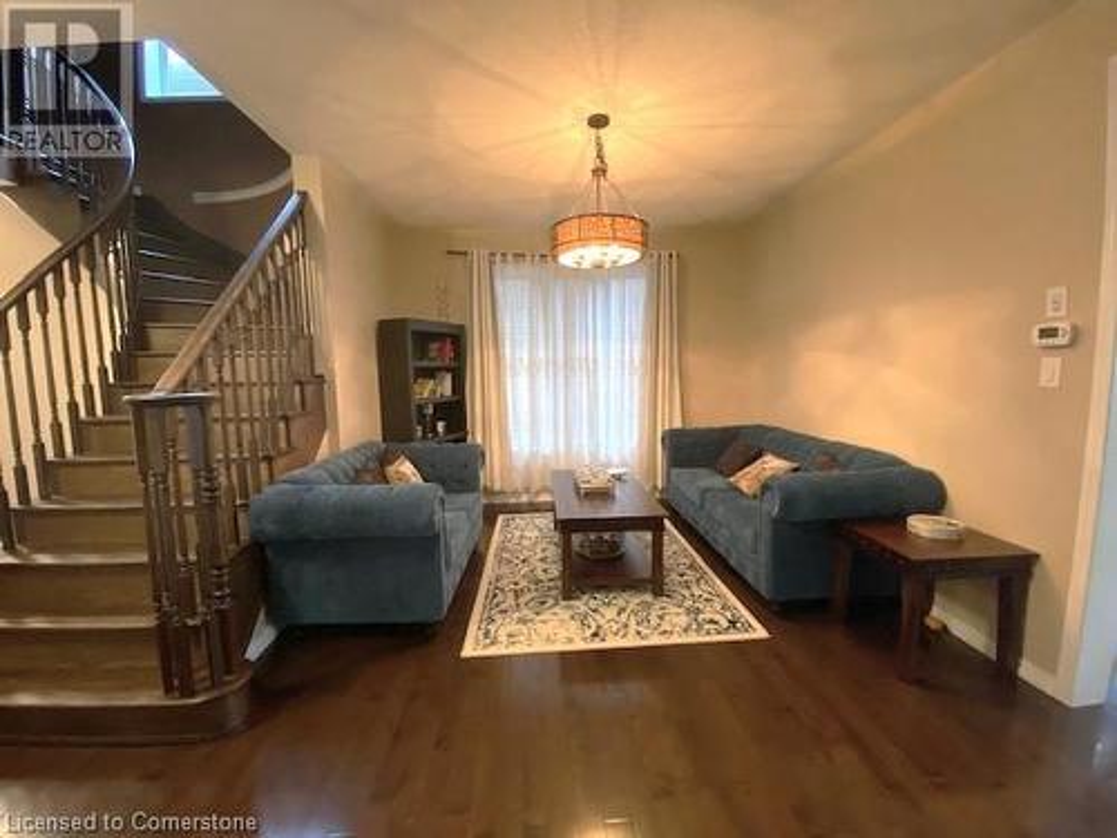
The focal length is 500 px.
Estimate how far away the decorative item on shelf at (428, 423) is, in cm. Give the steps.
Opposite edges: (427, 403), (427, 440)
Real size ≈ 33.0 cm
Apparent size = 440 − 403 = 37 px
Depth = focal length × real size ÷ apparent size = 500 × 33.0 ÷ 37 = 445.9 cm
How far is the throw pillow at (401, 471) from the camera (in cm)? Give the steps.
Opposite edges: (384, 474), (421, 474)
Real size ≈ 23.7 cm
Apparent size = 421 − 384 = 37 px
Depth = focal length × real size ÷ apparent size = 500 × 23.7 ÷ 37 = 320.3 cm
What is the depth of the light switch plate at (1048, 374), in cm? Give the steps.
Opposite edges: (1050, 355), (1050, 388)
Real size ≈ 12.8 cm
Apparent size = 388 − 355 = 33 px
Depth = focal length × real size ÷ apparent size = 500 × 12.8 ÷ 33 = 193.9 cm
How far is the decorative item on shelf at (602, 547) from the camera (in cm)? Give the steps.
Opposite edges: (575, 546), (624, 546)
Real size ≈ 31.1 cm
Apparent size = 624 − 575 = 49 px
Depth = focal length × real size ÷ apparent size = 500 × 31.1 ÷ 49 = 317.3 cm
